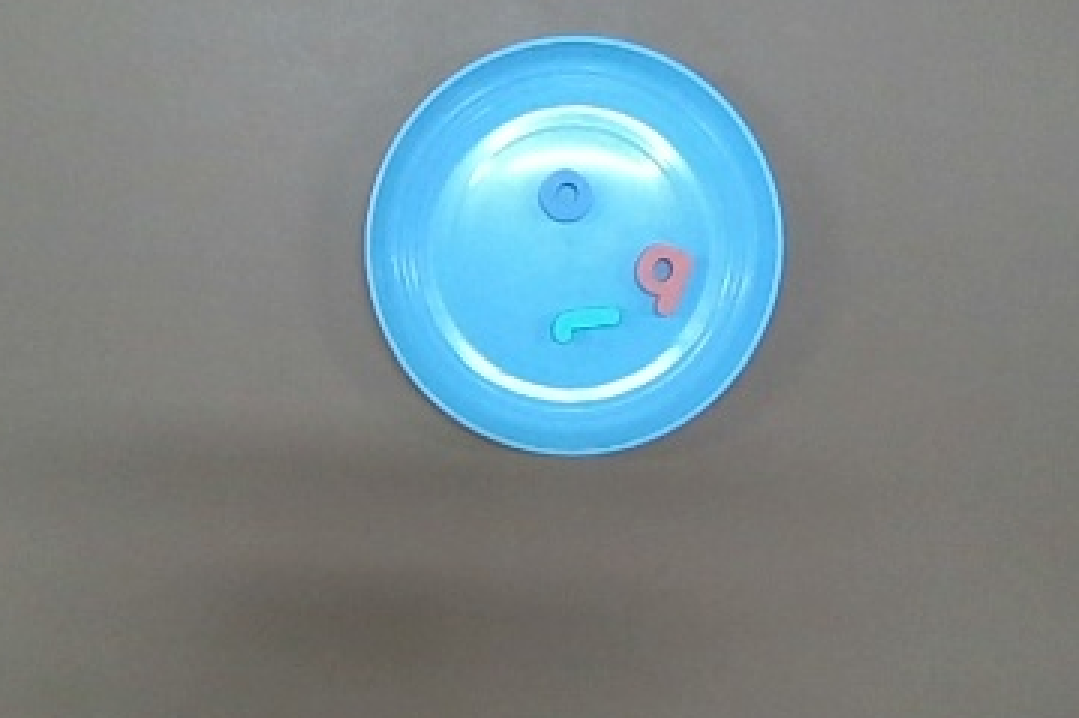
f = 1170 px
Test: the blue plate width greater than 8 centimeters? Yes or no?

Yes.

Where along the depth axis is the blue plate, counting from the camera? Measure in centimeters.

That's 57.0 centimeters.

